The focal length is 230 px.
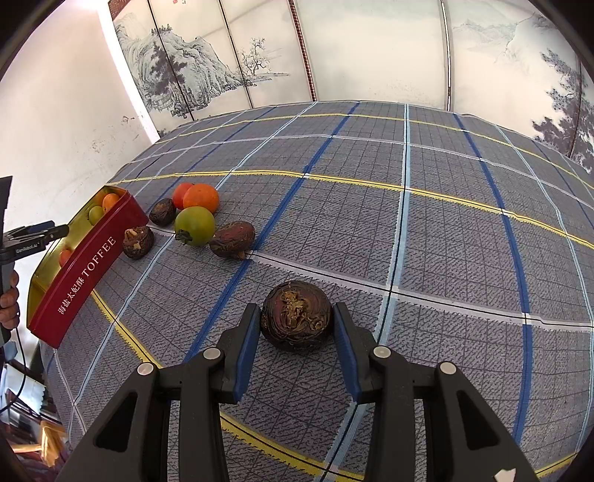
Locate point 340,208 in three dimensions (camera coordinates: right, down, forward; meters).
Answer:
(0.038, -0.037, 0.188)

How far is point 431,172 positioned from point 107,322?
14.18 inches

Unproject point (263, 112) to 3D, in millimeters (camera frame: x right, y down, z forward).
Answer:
(-79, -339, 474)

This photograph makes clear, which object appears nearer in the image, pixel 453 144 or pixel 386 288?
pixel 386 288

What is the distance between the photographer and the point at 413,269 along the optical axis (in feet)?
0.45

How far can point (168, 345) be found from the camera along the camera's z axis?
134 mm

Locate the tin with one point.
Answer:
(85,274)

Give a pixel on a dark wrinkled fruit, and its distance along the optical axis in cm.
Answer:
(296, 315), 10.4 cm

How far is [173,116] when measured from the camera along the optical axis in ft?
4.13

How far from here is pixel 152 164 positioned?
1.408ft

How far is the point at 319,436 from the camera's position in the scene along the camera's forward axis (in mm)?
86

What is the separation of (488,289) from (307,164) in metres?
0.22

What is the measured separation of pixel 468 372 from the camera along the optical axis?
3.35 inches

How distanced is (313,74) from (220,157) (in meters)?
0.62

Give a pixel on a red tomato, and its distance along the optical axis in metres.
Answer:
(181, 195), 0.222 metres

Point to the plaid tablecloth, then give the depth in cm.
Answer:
[427, 230], 15.4 cm

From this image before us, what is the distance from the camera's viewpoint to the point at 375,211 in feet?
0.58

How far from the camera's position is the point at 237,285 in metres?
0.16

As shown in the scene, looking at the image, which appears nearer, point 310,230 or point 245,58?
point 310,230

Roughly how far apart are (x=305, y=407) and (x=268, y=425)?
0.02 meters

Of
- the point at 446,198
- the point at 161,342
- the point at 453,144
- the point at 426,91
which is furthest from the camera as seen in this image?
the point at 426,91

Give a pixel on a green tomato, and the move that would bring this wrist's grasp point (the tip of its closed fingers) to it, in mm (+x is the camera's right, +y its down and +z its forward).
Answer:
[195,225], offset (-83, -59, 46)
